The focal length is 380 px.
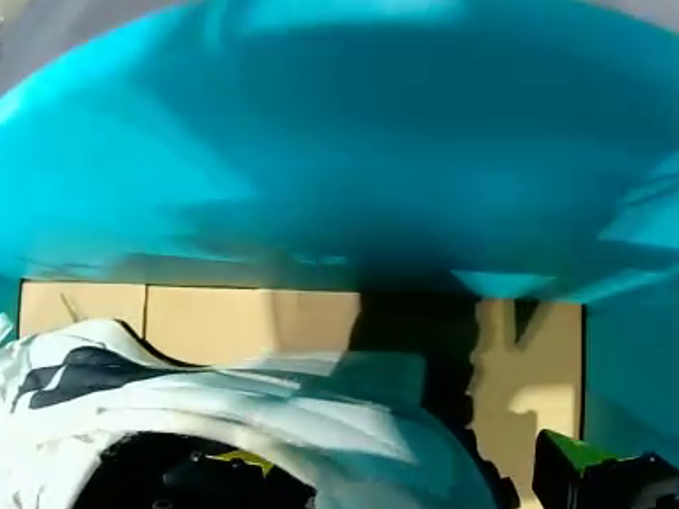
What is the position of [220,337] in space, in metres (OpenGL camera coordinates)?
(-0.056, -0.036, -0.165)

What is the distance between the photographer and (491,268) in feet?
0.342

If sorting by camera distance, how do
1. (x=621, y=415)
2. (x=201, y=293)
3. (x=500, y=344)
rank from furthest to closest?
(x=201, y=293), (x=500, y=344), (x=621, y=415)

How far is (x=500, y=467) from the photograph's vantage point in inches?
5.06

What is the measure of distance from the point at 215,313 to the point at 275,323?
3.1cm

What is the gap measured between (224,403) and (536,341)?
0.126 meters

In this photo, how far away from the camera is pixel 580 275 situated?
9.9cm

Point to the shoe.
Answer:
(215, 408)

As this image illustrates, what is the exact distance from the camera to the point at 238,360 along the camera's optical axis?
16.0 cm

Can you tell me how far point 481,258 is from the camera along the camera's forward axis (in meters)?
0.097

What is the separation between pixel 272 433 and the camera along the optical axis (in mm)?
68

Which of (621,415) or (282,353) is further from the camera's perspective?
(282,353)

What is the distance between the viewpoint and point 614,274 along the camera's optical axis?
0.092 m

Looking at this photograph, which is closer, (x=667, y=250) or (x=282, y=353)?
(x=667, y=250)

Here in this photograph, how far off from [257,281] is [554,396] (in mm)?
134

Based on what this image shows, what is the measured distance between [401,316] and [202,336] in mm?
93

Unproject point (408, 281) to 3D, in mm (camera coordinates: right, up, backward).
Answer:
(24, -9, -130)

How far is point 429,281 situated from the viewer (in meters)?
0.127
